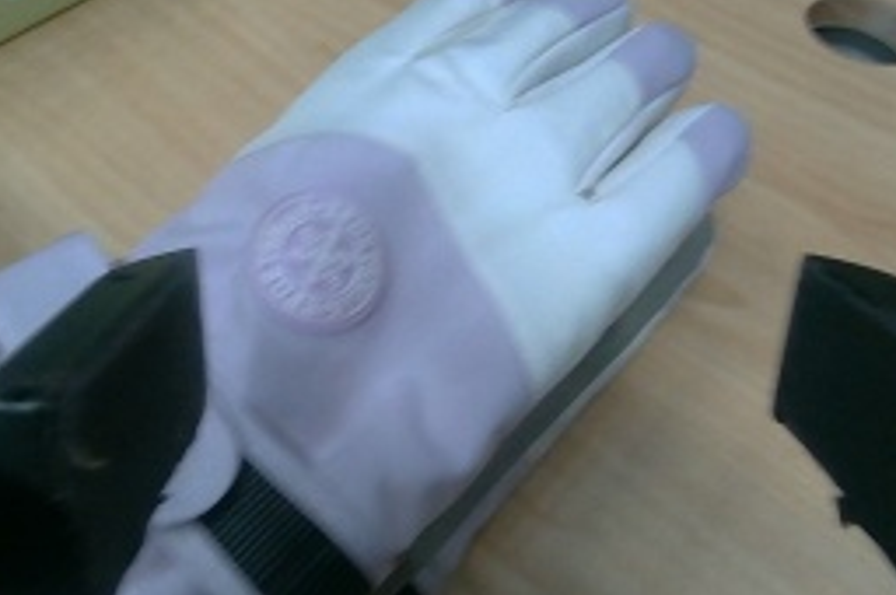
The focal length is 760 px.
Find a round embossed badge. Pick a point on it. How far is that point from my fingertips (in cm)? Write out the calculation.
Where the fingertips would meet: at (475, 306), depth ≈ 11.2 cm
Round embossed badge: at (316, 246), depth ≈ 15.7 cm
Forward = object depth − fingertip depth = 15.7 − 11.2 = 4.5 cm
Right of the fingertips ≈ -2.9 cm
Down from the fingertips ≈ -1.0 cm
Total distance = √(forward² + right² + down²) = √(4.5² + (-2.9)² + (-1.0)²) = 5.4 cm
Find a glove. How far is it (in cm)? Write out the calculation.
Location: (456, 215)
Opposite edges: (202, 196), (503, 437)
Size in the image = √((503 − 202)² + (437 − 196)²) = 386 px
Physical size ≈ 8.5 cm
Depth = focal length × physical size ÷ size in the image = 760 × 8.5 ÷ 386 = 16.7 cm
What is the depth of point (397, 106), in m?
0.180
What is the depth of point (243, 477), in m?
0.135
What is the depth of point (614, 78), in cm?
19.4
